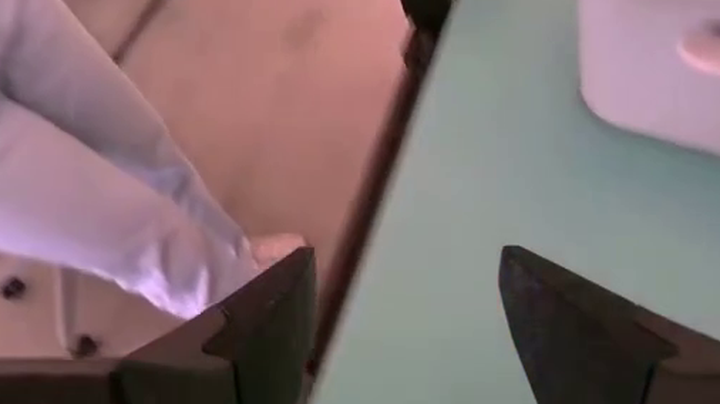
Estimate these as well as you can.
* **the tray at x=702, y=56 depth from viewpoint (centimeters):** 14
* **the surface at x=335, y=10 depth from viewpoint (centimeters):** 142
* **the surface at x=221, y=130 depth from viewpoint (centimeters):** 134
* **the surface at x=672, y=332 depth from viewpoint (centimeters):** 6
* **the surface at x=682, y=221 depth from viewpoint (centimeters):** 17
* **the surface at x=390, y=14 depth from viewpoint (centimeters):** 133
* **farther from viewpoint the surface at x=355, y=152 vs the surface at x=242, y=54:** surface at x=242, y=54
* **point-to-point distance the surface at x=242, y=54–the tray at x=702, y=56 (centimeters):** 148
